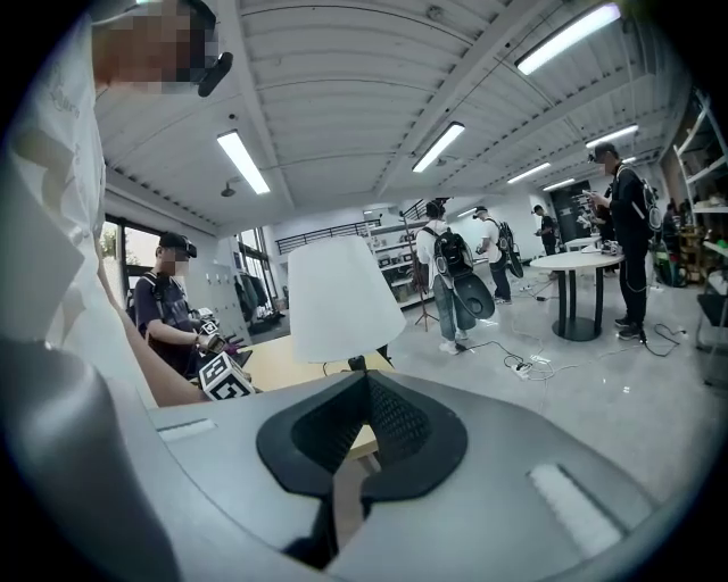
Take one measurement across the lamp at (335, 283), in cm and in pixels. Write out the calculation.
True size ≈ 17.3 cm
Opposite edges: (324, 237), (355, 356)
Apparent size = √((355 − 324)² + (356 − 237)²) = 123 px
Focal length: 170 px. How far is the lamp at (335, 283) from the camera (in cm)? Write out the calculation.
Distance from the camera = focal length × true size ÷ apparent size = 170 × 17.3 ÷ 123 = 23.9 cm
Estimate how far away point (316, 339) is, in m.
0.22
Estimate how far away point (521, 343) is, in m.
1.34
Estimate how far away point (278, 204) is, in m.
3.19
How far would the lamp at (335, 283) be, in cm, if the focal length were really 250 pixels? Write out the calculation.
Distance from the camera = focal length × true size ÷ apparent size = 250 × 17.3 ÷ 123 = 35.2 cm
